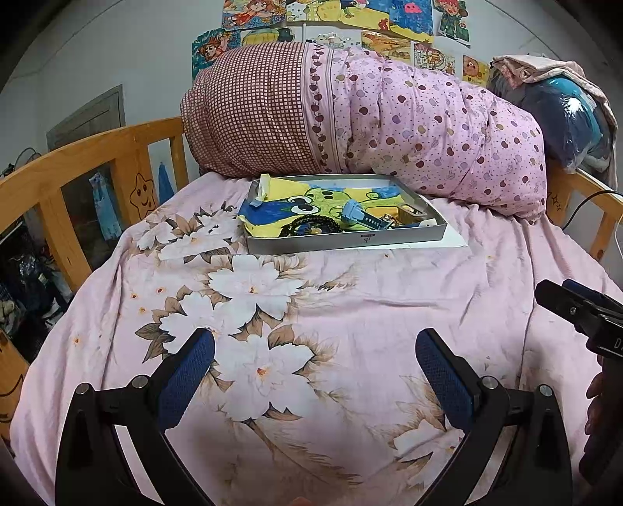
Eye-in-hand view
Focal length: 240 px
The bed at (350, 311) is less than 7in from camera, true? no
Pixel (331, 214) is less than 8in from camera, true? no
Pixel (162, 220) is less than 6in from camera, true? no
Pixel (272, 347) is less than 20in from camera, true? yes
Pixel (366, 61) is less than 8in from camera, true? no
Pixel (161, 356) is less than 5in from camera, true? no
